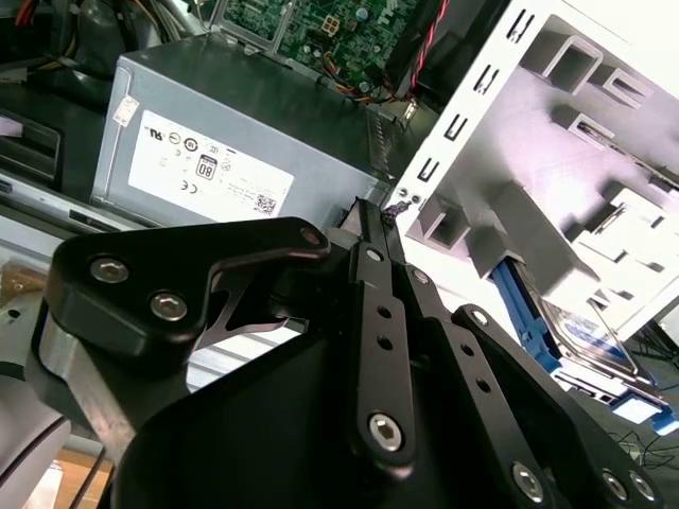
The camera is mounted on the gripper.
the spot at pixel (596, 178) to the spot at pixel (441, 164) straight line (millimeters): 248
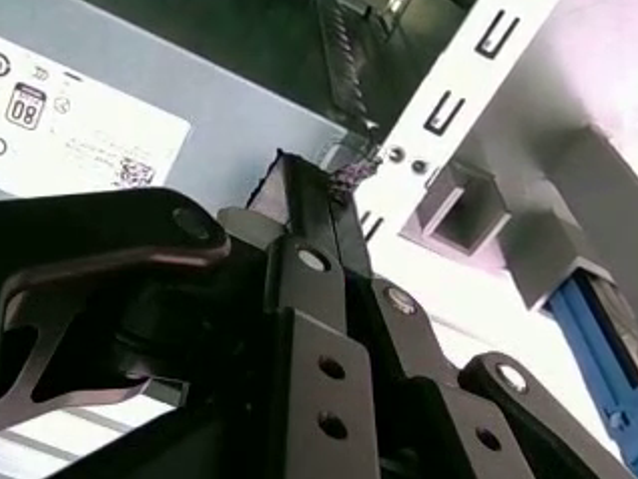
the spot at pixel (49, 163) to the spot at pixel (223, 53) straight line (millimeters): 57
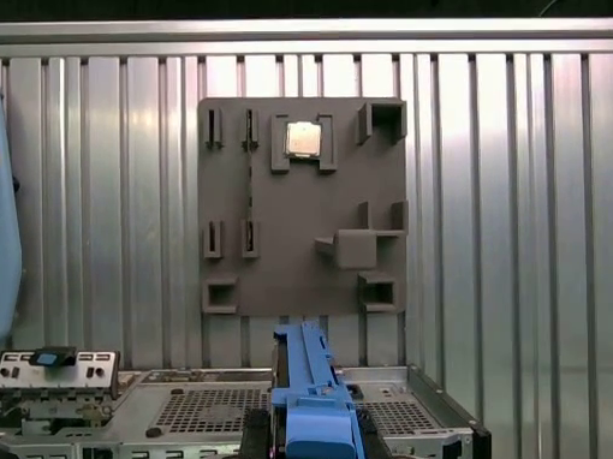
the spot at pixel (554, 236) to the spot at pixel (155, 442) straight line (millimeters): 428
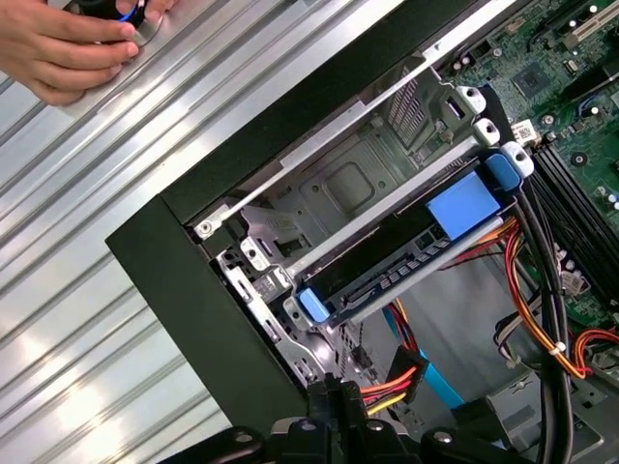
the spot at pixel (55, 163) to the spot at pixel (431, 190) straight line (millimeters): 364
